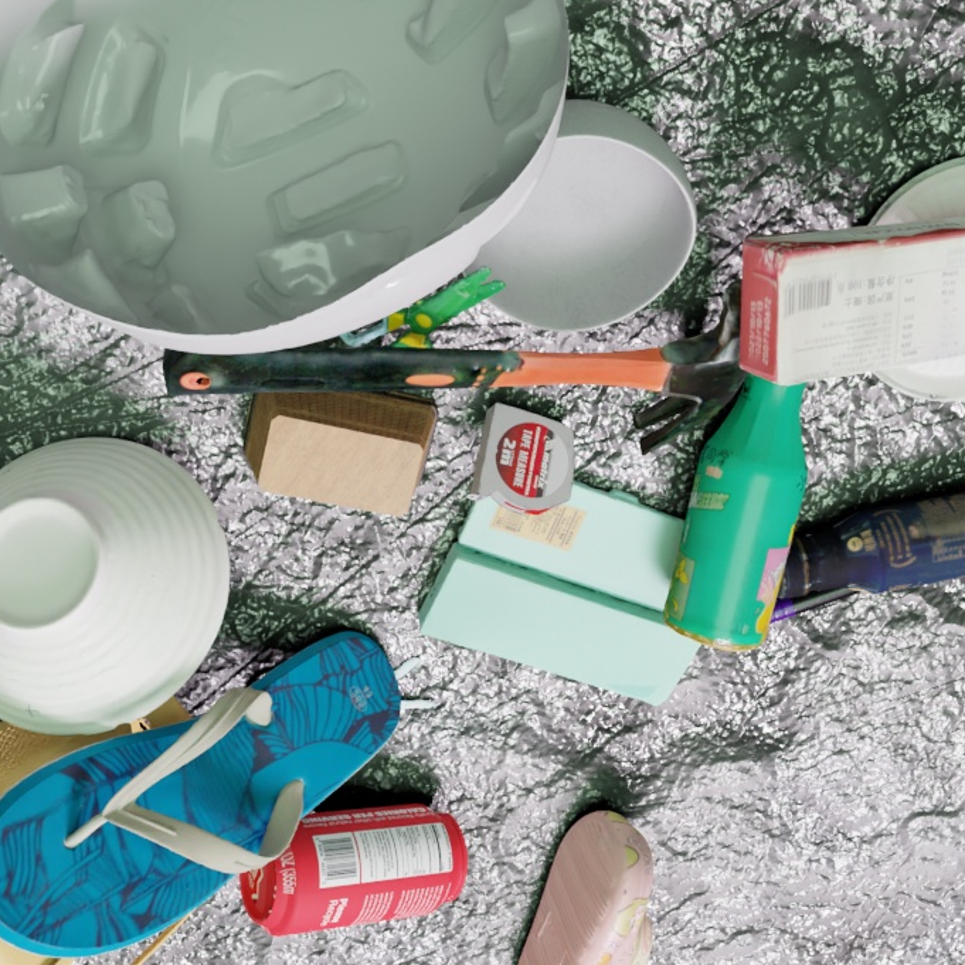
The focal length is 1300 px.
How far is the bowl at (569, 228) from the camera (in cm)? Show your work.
Opposite edges: (648, 125), (529, 326)
Real span ≈ 13.0 cm
Apparent span = √((648 − 529)² + (326 − 125)²) = 234 px
Depth = focal length × real span ÷ apparent span = 1300 × 13.0 ÷ 234 = 72.2 cm
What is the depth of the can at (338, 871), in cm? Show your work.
Opposite edges: (239, 884), (467, 851)
Real span ≈ 15.5 cm
Apparent span = √((467 − 239)² + (884 − 851)²) = 230 px
Depth = focal length × real span ÷ apparent span = 1300 × 15.5 ÷ 230 = 87.6 cm
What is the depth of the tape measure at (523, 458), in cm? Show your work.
Opposite edges: (537, 414), (515, 509)
Real span ≈ 6.0 cm
Apparent span = √((537 − 515)² + (509 − 414)²) = 98 px
Depth = focal length × real span ÷ apparent span = 1300 × 6.0 ÷ 98 = 79.6 cm
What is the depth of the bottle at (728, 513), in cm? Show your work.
Opposite edges: (770, 381), (712, 646)
Real span ≈ 17.0 cm
Apparent span = √((770 − 712)² + (646 − 381)²) = 271 px
Depth = focal length × real span ÷ apparent span = 1300 × 17.0 ÷ 271 = 81.5 cm
